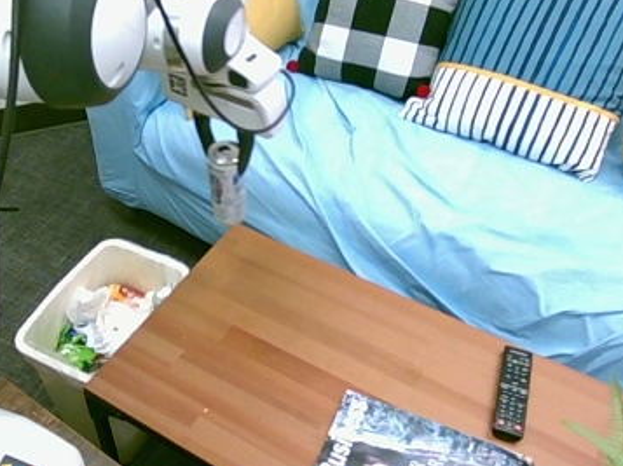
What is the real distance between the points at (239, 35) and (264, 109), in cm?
12.8
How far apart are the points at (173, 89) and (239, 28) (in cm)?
23.8
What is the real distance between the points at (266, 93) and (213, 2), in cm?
16.1
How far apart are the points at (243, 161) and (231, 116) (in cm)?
8.3
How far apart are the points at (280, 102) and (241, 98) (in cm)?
5.6
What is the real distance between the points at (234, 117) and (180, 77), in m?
0.103
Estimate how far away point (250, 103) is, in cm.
93.9
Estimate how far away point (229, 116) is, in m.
0.979
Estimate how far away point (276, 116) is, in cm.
92.4
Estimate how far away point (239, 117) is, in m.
0.967
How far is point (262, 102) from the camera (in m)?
0.908
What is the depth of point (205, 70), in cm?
80.5
